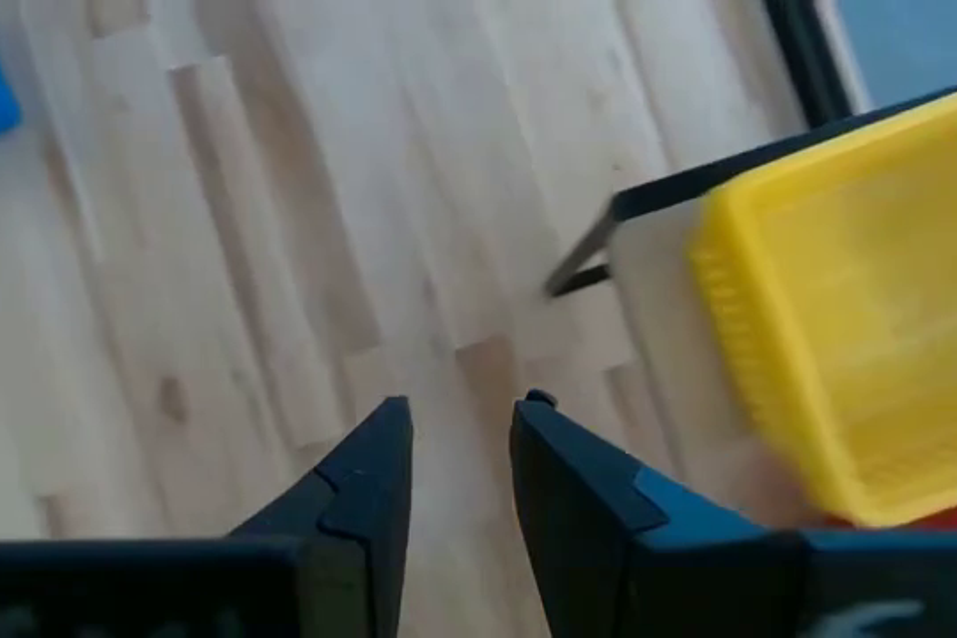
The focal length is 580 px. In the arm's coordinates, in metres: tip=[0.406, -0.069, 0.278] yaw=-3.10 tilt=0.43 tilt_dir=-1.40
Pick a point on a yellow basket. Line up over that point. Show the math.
Yellow basket: pixel (830, 254)
Where the gripper would land: (448, 378)
Gap right in the image ≈ 0.160 m
Gap up in the image ≈ 0.057 m
Image right, in the arm's axes = (cos(yaw), sin(yaw)) = (cos(-3.10), sin(-3.10)) = (-0.999, -0.042)
Image up, in the arm's axes = (-sin(yaw), cos(yaw)) = (0.042, -0.999)
Move = gap right · image right + gap up · image up = 0.160 · (-0.999, -0.042) + 0.057 · (0.042, -0.999) = (-0.157, -0.064) m
Target = tip + move = (0.406, -0.069) + (-0.157, -0.064) = (0.249, -0.133) m
Length of the move = √((-0.157)² + (-0.064)²) = 0.170 m
Lined up before moving (within 0.02 m)? 0.170 ≥ 0.02, so no
